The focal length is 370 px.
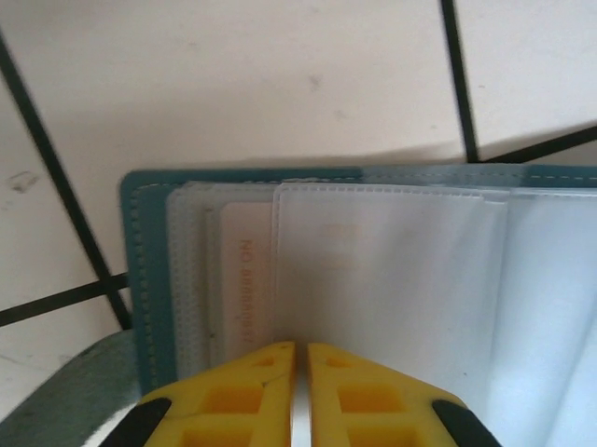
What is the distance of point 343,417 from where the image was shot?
58 millimetres

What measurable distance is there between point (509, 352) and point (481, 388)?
0.047 ft

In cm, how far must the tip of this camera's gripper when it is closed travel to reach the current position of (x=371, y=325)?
2.4

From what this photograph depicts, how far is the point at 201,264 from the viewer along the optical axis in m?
0.093

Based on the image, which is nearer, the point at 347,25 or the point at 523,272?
the point at 347,25

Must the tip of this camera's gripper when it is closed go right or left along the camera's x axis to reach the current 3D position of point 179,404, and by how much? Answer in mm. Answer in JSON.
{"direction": "left", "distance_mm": 21}

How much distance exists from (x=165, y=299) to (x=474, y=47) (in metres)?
0.099

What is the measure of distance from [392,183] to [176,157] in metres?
0.055

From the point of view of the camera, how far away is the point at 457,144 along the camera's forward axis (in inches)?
3.74

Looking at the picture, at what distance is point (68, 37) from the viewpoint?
79 millimetres

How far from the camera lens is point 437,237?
103mm

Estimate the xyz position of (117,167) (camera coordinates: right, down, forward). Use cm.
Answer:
(-4.3, -1.4, 8.7)

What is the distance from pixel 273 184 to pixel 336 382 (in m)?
0.047

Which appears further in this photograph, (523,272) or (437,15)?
(523,272)

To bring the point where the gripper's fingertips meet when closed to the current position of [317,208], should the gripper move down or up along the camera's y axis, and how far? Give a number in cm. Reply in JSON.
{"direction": "up", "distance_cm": 3.9}

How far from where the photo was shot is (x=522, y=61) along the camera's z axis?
0.092 meters

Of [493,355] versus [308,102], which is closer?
[308,102]

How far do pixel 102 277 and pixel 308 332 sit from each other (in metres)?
0.056

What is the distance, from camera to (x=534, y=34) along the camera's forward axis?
0.091 meters

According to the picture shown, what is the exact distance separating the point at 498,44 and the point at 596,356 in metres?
0.096

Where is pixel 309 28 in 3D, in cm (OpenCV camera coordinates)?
(0.3, -4.6, 8.4)

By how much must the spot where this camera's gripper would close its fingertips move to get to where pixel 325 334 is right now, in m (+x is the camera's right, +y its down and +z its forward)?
(0.007, -0.003, 0.011)

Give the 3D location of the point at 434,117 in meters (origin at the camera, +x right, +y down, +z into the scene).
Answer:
(0.035, -0.027, 0.093)

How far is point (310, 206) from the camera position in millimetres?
96

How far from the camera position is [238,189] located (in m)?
0.089
